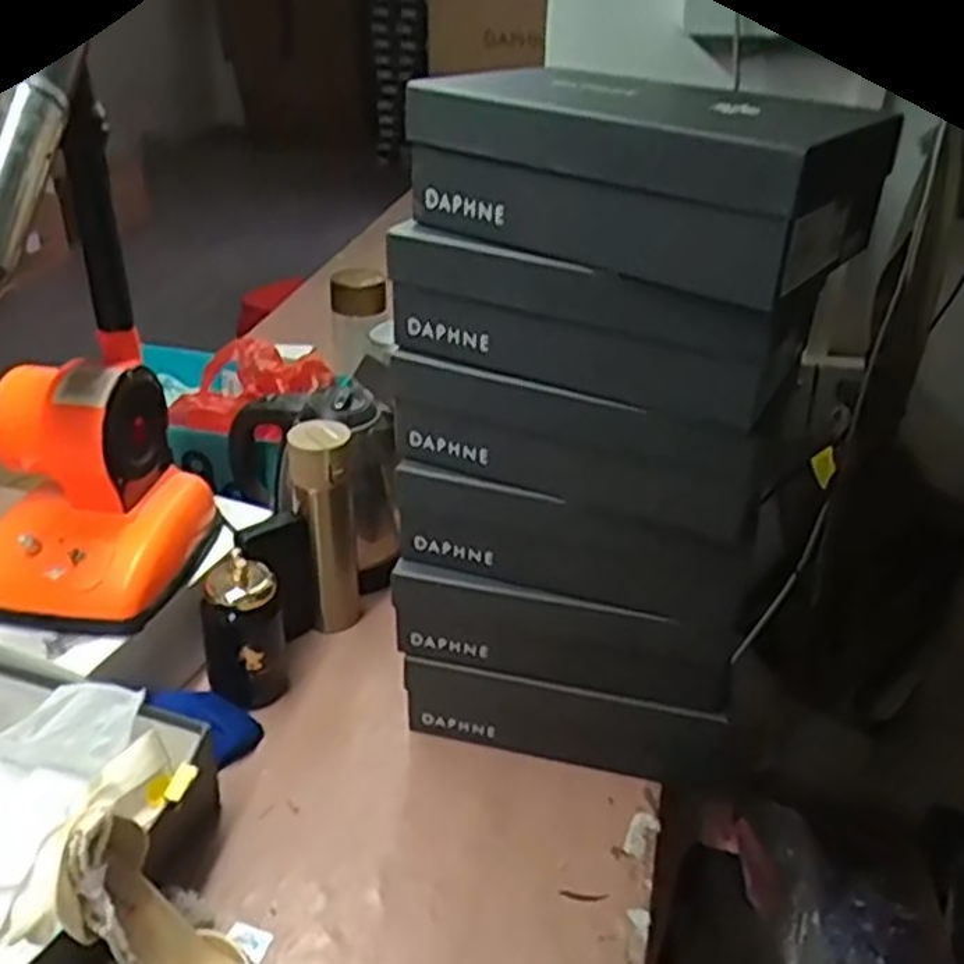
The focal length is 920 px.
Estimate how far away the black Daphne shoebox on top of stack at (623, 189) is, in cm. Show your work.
Endpoints: (407, 140), (878, 207)
True size ~ 33.2 cm
Apparent size = sqrt((878 - 407)**2 + (207 - 140)**2) = 476 px
Depth = focal length * true size / apparent size = 920 * 33.2 / 476 = 64.2 cm
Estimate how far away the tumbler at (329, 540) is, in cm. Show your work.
Endpoints: (316, 419), (330, 633)
True size ~ 23.2 cm
Apparent size = sqrt((330 - 316)**2 + (633 - 419)**2) = 214 px
Depth = focal length * true size / apparent size = 920 * 23.2 / 214 = 99.7 cm
